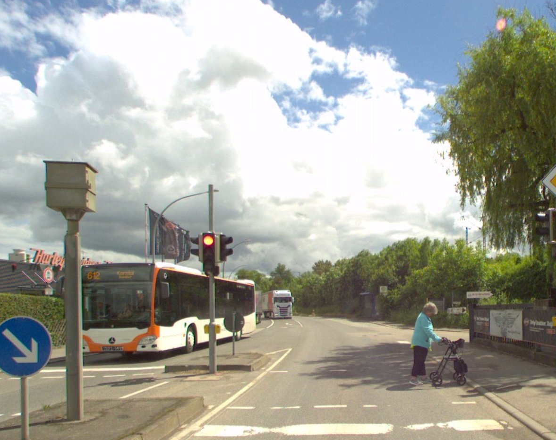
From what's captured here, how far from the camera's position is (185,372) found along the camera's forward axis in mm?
10701

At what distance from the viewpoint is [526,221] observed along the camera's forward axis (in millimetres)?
16902

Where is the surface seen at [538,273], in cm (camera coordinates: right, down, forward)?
(1987, 372, 3192)

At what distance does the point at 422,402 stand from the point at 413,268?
115 ft

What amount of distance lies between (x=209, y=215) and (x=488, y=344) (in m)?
9.52

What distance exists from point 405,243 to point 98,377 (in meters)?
41.3

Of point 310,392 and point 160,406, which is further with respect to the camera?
point 310,392

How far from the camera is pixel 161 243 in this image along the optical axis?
31623 millimetres

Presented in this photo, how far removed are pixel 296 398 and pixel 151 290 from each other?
8153mm

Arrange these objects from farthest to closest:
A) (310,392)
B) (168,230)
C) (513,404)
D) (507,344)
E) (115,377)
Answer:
(168,230) > (507,344) > (115,377) > (310,392) > (513,404)

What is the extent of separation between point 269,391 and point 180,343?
8073 millimetres

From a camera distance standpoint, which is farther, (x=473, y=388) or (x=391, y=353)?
(x=391, y=353)

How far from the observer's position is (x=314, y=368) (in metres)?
10.8

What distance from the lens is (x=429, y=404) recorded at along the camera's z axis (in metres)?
6.27

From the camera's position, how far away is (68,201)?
594 cm

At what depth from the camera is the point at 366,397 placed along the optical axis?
281 inches

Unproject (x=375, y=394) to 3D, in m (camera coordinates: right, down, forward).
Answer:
(1.64, 2.86, 7.18)

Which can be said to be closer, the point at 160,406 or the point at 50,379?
the point at 160,406

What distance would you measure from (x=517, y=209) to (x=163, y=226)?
73.3 ft

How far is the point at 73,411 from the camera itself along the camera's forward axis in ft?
18.9

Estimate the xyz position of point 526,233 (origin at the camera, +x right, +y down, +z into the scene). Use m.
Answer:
(10.69, 0.42, 18.29)

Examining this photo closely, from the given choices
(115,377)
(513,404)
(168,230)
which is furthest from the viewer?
(168,230)

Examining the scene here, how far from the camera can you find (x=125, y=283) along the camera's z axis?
14588 millimetres
